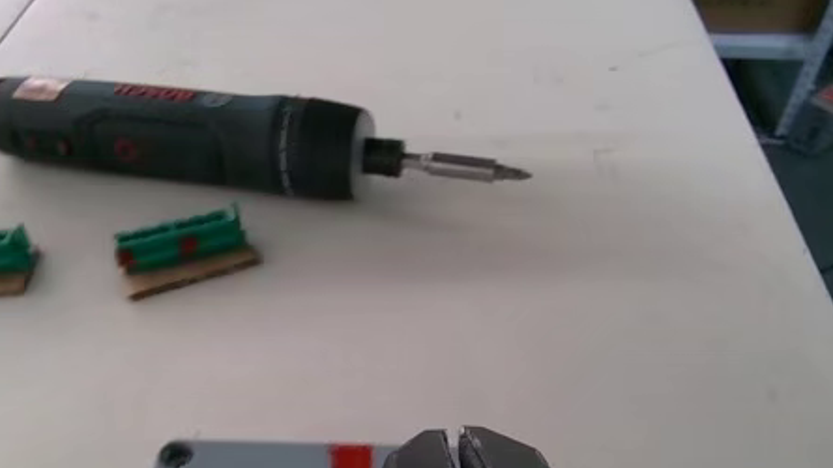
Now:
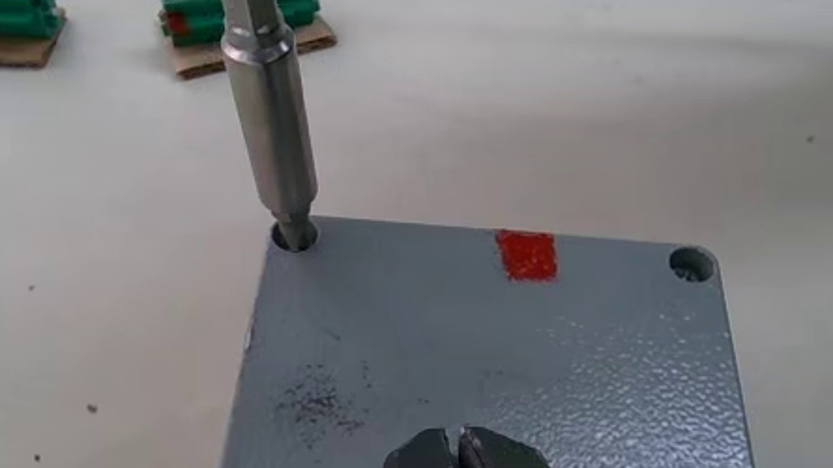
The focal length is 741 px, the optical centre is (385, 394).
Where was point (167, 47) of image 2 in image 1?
[121, 275]
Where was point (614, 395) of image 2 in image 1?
out of view
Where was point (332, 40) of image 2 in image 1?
[257, 260]
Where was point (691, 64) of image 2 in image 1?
[554, 262]
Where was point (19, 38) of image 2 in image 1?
[3, 273]
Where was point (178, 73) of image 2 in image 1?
[129, 296]
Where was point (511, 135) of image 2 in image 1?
[400, 333]
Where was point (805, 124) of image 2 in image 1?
[649, 307]
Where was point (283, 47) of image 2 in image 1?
moved
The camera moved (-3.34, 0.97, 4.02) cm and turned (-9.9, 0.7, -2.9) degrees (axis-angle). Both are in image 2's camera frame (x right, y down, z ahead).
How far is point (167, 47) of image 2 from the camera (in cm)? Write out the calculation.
In image 1: (121, 275)
Lens distortion: small
Without the rotation = (121, 275) rotated by (9.9, -0.7, 2.9) degrees = (108, 123)
Disparity in y = 123 - 47 = 76 px
Pixels from centre = 123 - 394 = -271 px
Depth = (focal length * move down - pixels from centre * move ahead) / disparity = (741 * 0.97 - (-271) * 4.02) / 76 = (718.77 - (-1089.42)) / 76 = 1808.19 / 76 = 23.8 cm
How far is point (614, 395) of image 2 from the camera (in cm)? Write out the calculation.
In image 1: out of view, so can't triangulate
Depth by eye ~ 11.1 cm
